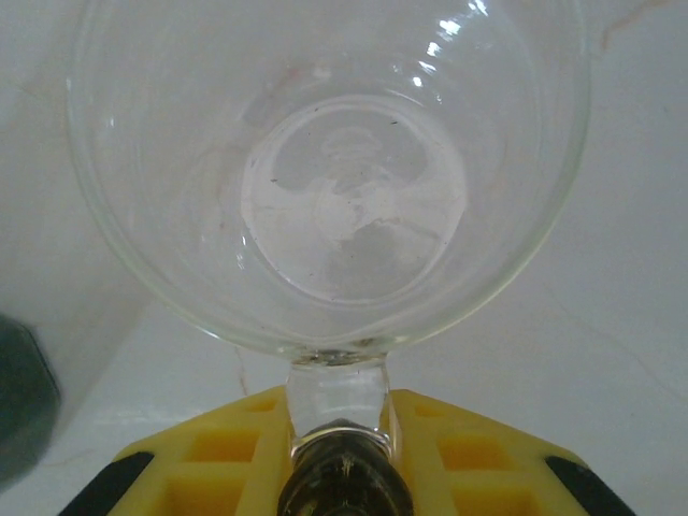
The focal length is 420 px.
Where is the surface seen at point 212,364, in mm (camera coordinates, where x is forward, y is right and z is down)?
(196, -60, 50)

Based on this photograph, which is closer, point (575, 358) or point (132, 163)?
point (132, 163)

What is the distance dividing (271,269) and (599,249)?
148 millimetres

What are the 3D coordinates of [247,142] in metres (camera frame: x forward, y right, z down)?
(0.167, -0.037, -0.046)

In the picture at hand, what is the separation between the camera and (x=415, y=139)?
0.165m

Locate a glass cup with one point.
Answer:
[324, 161]

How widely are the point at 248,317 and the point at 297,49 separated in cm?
10.9

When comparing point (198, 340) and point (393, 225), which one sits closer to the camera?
point (393, 225)

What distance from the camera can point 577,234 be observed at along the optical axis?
0.192 metres

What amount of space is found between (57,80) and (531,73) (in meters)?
0.205

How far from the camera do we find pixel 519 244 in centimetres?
18.0

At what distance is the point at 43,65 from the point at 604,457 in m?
0.316

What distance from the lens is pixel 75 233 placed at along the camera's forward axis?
19.2cm

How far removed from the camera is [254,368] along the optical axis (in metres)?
0.196

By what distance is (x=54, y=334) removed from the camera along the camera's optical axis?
0.195 m

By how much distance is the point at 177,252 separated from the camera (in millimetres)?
172

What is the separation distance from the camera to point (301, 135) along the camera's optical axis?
0.165m
